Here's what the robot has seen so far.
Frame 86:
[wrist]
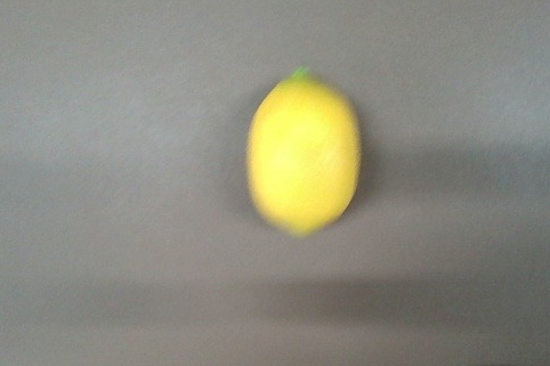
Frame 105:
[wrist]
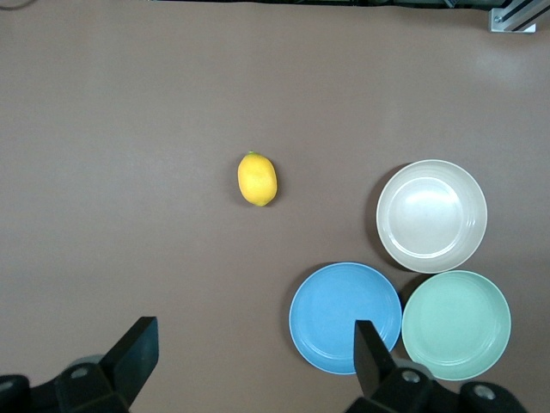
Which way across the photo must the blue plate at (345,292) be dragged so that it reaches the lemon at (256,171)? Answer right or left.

Left.

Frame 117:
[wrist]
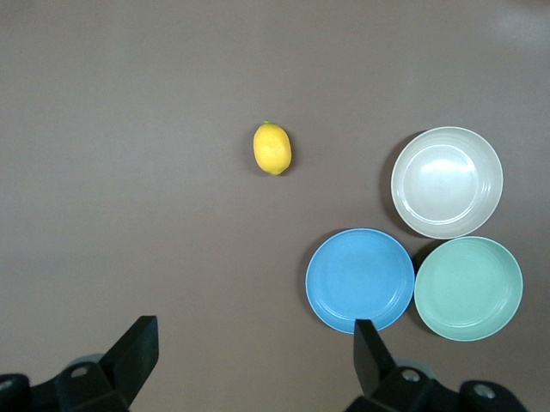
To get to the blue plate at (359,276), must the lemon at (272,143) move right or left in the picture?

Right.

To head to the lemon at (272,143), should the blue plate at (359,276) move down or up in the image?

Up.

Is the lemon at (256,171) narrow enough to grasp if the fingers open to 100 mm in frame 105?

Yes.

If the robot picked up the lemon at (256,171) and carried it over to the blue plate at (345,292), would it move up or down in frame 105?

Down.

